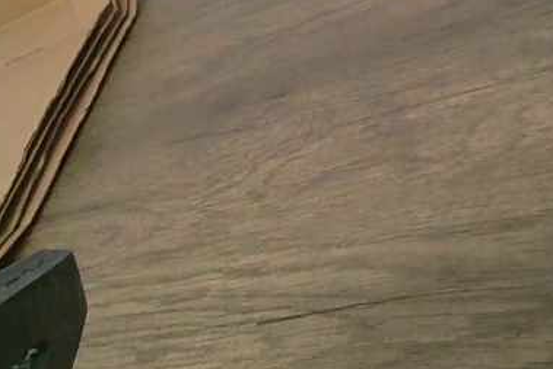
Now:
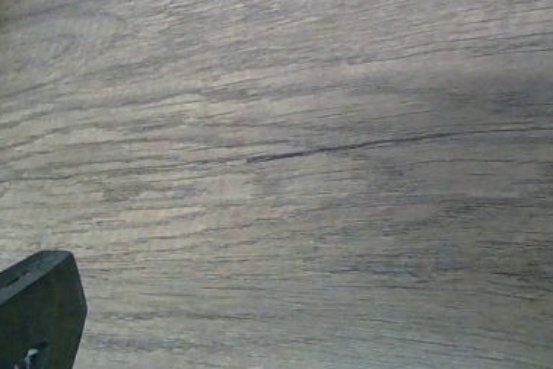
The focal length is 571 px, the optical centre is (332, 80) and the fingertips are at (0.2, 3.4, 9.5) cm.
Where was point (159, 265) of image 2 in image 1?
out of view
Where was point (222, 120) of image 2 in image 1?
[238, 292]
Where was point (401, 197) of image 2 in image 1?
[373, 345]
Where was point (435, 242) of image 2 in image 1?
out of view
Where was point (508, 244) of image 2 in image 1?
out of view
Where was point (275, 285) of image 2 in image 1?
out of view
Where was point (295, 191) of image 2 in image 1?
[294, 345]
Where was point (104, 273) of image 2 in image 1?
out of view
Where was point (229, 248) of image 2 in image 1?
out of view
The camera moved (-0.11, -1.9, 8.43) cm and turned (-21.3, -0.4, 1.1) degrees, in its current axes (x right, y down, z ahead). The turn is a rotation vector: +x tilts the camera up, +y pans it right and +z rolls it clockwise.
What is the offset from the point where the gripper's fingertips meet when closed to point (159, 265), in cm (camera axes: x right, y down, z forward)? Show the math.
In image 1: out of view, so can't triangulate
Depth by eye ≈ 20.7 cm
Right of the camera = (x - centre x) · depth / focal length = (159 - 332) · 20.7 / 571 = -6.3 cm
Down from the camera = (y - centre y) · depth / focal length = (265 - 80) · 20.7 / 571 = 6.7 cm
From the fingertips = (right, down, depth) - fingertips = (-6.3, 6.7, 20.7) - (0.2, 3.4, 9.5) = (-6.5, 3.3, 11.2) cm
Would closing now pinch that exact spot? no
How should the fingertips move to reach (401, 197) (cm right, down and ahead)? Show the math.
In image 1: (373, 345)
Lens distortion: small
Without the rotation = (373, 345) rotated by (21.3, 0.4, -1.1) degrees = (376, 115)
Parallax in y = 115 - 197 = -82 px
Pixels from centre = 115 - 80 = 35 px
Depth = (focal length · move down - pixels from centre · move ahead) / parallax = (571 · (-1.9) - 35 · 8.43) / (-82) = (-1084.9 - 295.05) / (-82) = -1379.95 / (-82) = 16.8 cm
Right of the camera = (x - centre x) · depth / focal length = (401 - 332) · 16.8 / 571 = 2.0 cm
Down from the camera = (y - centre y) · depth / focal length = (197 - 80) · 16.8 / 571 = 3.4 cm
From the fingertips = (right, down, depth) - fingertips = (2.0, 3.4, 16.8) - (0.2, 3.4, 9.5) = (1.8, 0.0, 7.3) cm
Would closing now pinch that exact spot? no
